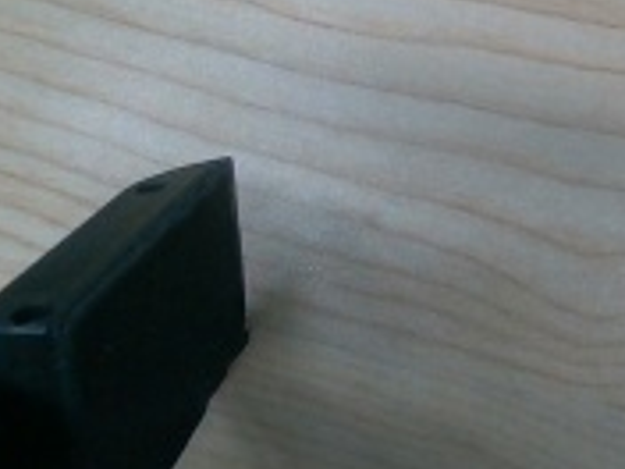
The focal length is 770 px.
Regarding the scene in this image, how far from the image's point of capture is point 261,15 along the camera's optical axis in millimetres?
126

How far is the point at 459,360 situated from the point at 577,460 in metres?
0.019

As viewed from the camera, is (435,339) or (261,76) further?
(261,76)

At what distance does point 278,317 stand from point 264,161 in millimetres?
24

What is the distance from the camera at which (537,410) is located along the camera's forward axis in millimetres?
94

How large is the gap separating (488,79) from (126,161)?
5.5 centimetres

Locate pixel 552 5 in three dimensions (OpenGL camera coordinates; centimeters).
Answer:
(3.8, 3.7, -11.7)

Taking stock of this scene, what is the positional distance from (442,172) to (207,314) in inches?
1.61

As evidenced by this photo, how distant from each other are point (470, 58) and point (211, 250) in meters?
0.053

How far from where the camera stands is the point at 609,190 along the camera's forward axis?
0.103 m

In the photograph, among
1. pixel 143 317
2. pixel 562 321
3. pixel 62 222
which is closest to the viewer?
pixel 143 317

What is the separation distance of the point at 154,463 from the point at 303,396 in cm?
2.7

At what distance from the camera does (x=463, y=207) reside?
0.350ft

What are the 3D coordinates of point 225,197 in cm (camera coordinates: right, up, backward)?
(-0.9, 0.4, -9.1)

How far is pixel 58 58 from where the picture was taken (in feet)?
0.427

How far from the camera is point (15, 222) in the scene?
0.120 meters

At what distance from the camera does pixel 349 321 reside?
104mm

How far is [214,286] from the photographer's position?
8.8 centimetres

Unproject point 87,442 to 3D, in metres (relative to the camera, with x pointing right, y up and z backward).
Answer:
(-0.017, -0.016, -0.068)

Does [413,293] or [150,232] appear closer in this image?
[150,232]

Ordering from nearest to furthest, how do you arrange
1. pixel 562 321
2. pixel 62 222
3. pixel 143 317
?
pixel 143 317 → pixel 562 321 → pixel 62 222

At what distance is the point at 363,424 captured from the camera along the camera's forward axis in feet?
0.322

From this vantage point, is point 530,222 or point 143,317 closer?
point 143,317
